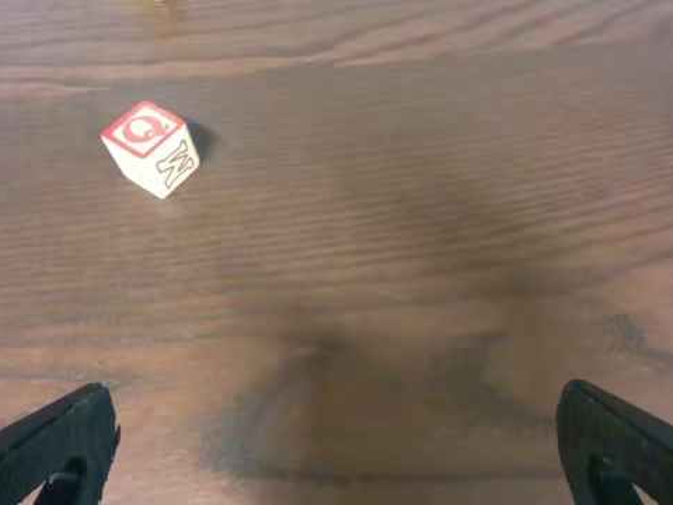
**Which is the more distant of point 635,94 and point 590,306?**
point 635,94

**Camera-to-point 334,300 range?**
roughly 0.205 m

**Find which of point 436,298 and point 529,450 lies farther from the camera.**
point 436,298

**Could you estimate how far point 644,105 is from the camera?**
roughly 0.266 m

**depth from camera for point 628,152**
roughly 0.249 m

